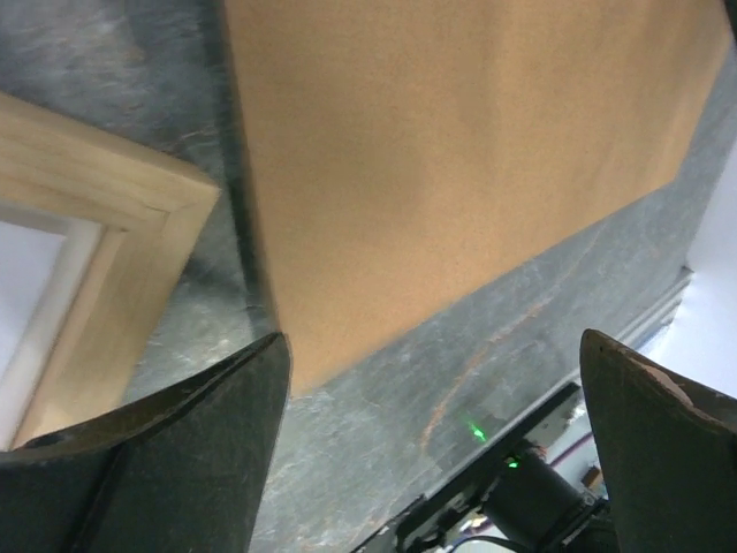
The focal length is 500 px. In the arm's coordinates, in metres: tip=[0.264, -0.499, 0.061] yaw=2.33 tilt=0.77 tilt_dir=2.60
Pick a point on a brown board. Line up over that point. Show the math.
Brown board: pixel (463, 123)
Spot straight below the gripper: (345, 272)
Error right in the image ≈ 0.055 m
Error up in the image ≈ 0.039 m
Image right, in the arm's axes = (cos(yaw), sin(yaw)) = (cos(2.33), sin(2.33)) = (-0.688, 0.725)
Image up, in the arm's axes = (-sin(yaw), cos(yaw)) = (-0.725, -0.688)
Move = error right × image right + error up × image up = 0.055 × (-0.688, 0.725) + 0.039 × (-0.725, -0.688) = (-0.066, 0.013) m
New position = tip + move = (0.264, -0.499) + (-0.066, 0.013) = (0.198, -0.486) m
Length of the move = √((-0.066)² + 0.013²) = 0.067 m
Lined up already (within 0.02 m)? 0.067 ≥ 0.02, so no
